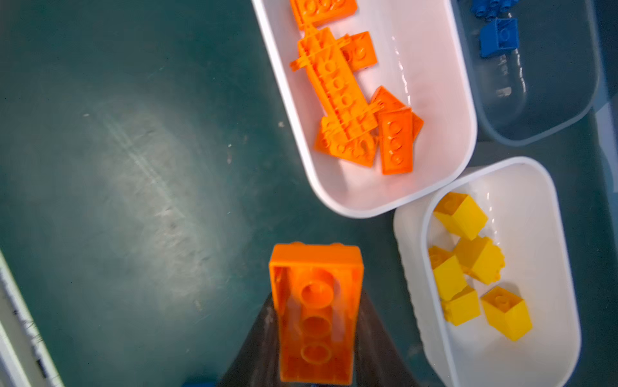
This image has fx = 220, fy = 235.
How far does the camera sit from point (348, 94) in mm? 202 mm
camera to the orange brick located at (316, 315) distance pls
Measure in mm. 72 mm
How far away from the viewer does point (54, 362) sit in mm? 193 mm
Guess how far point (92, 107) is from the lens. Measure in mm. 193 mm
How much is the distance from the orange brick located at (316, 315) to point (54, 362) in mm? 282 mm
What's the spatial distance between point (217, 111) and point (130, 269) in mm? 162 mm
For the log: distance between point (92, 107) and point (156, 195) in mm? 89 mm
How far would I have to move to get from point (348, 94) to point (55, 325) in a straight line in mm? 327 mm
